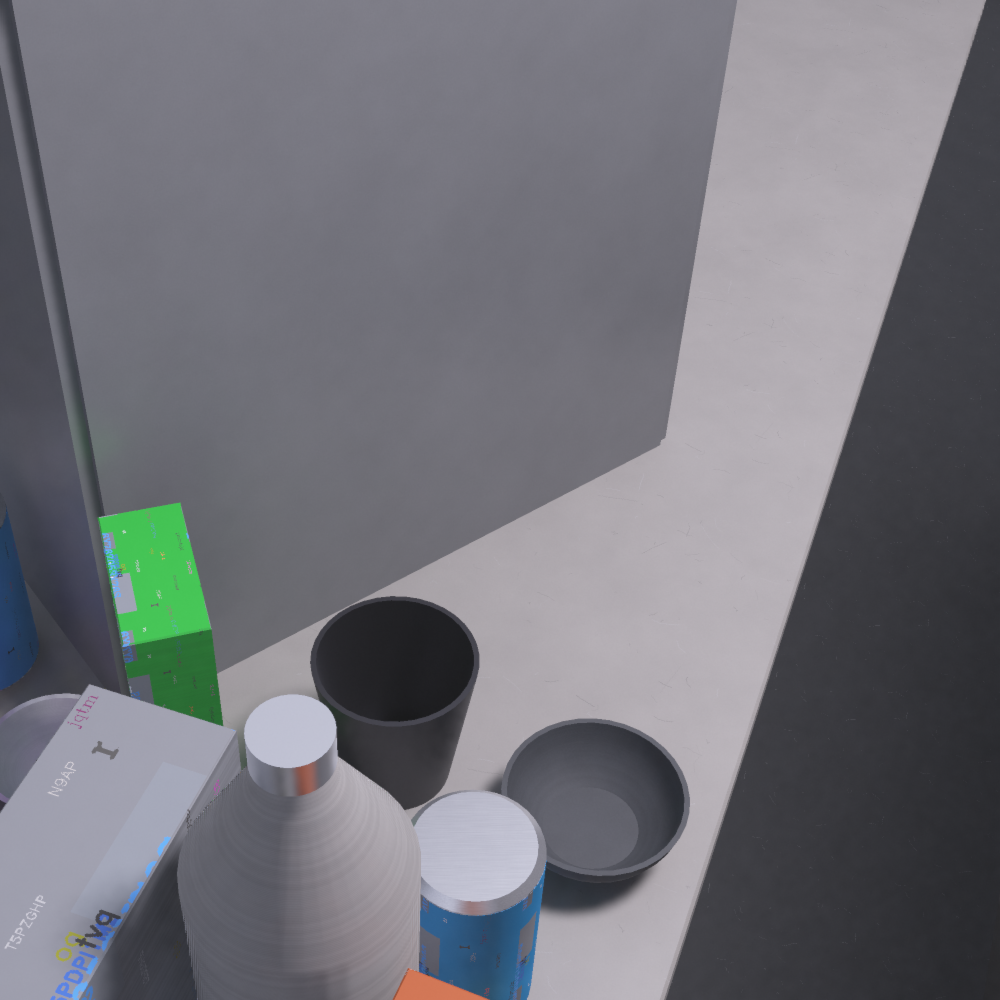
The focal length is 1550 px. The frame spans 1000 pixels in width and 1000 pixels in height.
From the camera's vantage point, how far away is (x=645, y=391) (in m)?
1.03

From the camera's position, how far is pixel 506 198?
83.6 cm

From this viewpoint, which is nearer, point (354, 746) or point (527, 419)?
point (354, 746)

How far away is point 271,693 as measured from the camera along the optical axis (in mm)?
913

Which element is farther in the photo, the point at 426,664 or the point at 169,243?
the point at 426,664

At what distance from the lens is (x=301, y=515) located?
0.88 m

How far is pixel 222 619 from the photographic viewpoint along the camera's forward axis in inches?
35.22

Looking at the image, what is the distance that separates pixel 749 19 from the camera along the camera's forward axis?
155.2 cm

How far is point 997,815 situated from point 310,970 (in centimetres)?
135.0

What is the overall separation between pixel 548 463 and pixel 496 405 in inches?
3.41

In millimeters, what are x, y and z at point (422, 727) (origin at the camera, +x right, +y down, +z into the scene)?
(-39, 116, 791)

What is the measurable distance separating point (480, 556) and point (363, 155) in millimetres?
325

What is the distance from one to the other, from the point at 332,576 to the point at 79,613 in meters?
0.15

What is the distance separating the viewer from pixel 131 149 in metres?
0.67

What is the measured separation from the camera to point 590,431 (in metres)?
1.02

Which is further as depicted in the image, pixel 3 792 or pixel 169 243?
pixel 3 792

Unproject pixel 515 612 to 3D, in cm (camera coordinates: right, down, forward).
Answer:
(1.0, 7.0, 96.8)
